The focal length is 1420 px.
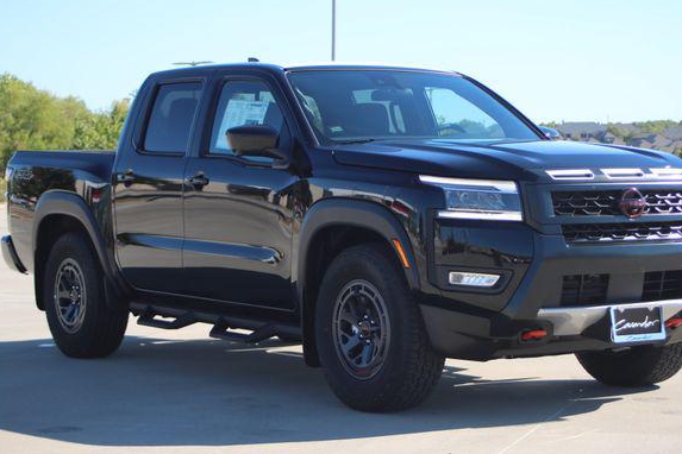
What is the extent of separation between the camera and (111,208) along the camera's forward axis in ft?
30.8

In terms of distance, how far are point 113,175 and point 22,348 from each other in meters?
1.71

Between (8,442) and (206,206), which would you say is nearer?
(8,442)

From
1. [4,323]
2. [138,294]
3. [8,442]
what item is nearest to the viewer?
[8,442]

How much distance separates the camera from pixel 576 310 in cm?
685

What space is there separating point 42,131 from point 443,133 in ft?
234

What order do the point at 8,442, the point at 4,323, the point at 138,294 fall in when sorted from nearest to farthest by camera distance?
the point at 8,442, the point at 138,294, the point at 4,323

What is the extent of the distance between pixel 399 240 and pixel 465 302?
46 centimetres

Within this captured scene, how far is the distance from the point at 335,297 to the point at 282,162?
884 millimetres

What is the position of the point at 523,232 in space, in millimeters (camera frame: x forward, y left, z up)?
(6774, -867, -25)

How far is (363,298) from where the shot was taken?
733 cm

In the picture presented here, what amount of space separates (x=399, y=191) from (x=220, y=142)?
184 centimetres

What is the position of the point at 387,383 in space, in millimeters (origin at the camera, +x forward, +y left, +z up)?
(7129, -232, -783)

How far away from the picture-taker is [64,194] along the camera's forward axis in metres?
9.81

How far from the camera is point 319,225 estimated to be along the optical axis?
747cm

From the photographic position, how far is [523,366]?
9094mm

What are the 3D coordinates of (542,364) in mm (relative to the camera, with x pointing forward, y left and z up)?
(9195, -1299, -888)

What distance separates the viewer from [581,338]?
697cm

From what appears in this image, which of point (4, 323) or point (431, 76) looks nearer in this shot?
point (431, 76)

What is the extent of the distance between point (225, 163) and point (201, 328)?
3.52 m

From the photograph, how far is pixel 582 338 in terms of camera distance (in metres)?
6.97

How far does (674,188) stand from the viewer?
24.0ft

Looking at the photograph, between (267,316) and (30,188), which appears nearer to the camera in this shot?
(267,316)
